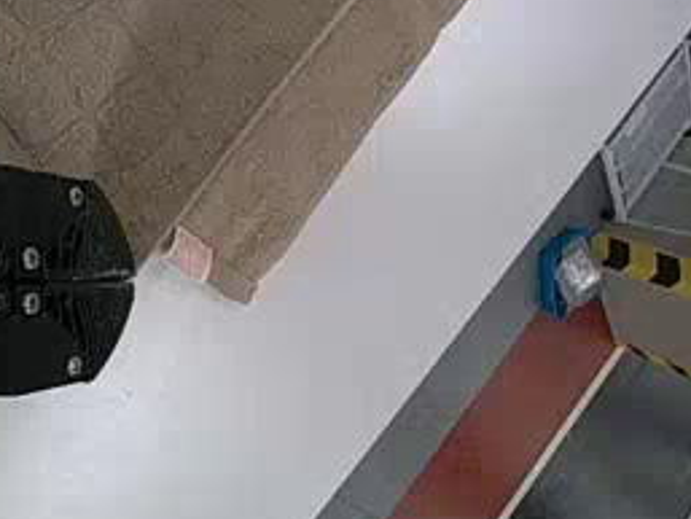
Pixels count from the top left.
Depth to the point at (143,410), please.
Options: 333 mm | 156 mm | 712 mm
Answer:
333 mm
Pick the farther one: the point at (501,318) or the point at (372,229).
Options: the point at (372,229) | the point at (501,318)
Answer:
the point at (501,318)
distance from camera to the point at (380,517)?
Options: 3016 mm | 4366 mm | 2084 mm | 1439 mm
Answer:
2084 mm
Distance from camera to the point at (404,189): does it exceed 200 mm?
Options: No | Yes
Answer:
Yes
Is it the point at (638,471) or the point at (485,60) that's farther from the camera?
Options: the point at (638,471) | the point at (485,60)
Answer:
the point at (638,471)
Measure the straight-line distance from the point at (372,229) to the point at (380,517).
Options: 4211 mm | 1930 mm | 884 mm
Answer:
1930 mm
